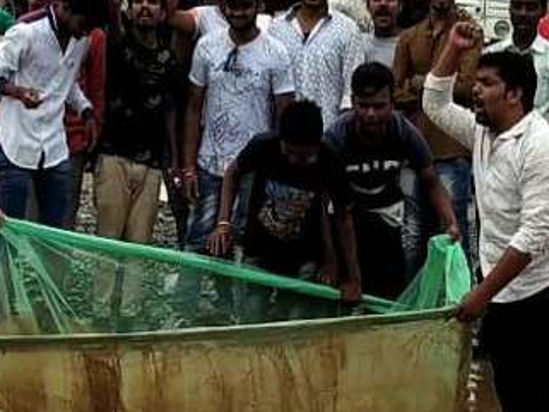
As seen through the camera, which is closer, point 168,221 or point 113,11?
point 113,11

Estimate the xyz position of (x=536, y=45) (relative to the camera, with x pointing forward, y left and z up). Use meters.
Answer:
(6.35, -1.08, 0.66)

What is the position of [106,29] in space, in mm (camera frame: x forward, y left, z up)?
(6424, 709, 745)

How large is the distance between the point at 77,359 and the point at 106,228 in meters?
1.91

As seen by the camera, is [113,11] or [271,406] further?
[113,11]

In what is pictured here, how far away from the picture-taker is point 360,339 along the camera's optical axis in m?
4.69

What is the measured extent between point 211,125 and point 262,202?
0.80 metres

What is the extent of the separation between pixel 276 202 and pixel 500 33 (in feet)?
21.9

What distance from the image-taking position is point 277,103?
6.36m

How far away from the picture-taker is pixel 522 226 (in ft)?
15.3

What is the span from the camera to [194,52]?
6.41 m

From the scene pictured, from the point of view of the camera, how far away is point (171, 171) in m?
6.61

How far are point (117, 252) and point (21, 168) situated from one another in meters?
0.95

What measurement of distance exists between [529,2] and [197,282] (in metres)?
1.82

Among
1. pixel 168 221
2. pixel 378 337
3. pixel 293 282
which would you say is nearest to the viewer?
pixel 378 337

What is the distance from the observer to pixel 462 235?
664 centimetres

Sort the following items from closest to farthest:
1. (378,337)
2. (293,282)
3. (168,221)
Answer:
(378,337) → (293,282) → (168,221)

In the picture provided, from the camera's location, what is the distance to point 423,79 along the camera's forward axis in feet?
21.2

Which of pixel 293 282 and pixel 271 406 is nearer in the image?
pixel 271 406

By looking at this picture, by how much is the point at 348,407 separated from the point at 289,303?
93 centimetres

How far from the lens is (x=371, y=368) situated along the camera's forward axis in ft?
15.5

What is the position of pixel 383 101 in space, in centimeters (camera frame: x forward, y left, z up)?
(555, -40, 38)

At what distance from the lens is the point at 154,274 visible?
18.2 ft
